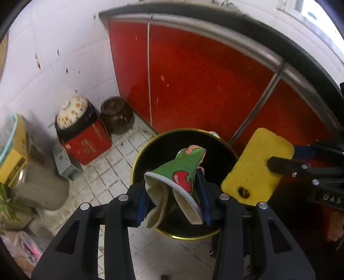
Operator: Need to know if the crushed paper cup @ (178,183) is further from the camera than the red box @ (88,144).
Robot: nope
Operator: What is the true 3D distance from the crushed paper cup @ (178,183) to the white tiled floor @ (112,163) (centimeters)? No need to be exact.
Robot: 76
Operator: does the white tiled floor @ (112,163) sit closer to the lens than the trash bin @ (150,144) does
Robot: nope
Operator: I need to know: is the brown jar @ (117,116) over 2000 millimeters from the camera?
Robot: nope
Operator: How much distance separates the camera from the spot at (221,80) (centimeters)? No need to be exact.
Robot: 27
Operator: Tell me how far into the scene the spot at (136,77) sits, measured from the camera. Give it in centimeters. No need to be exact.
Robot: 56
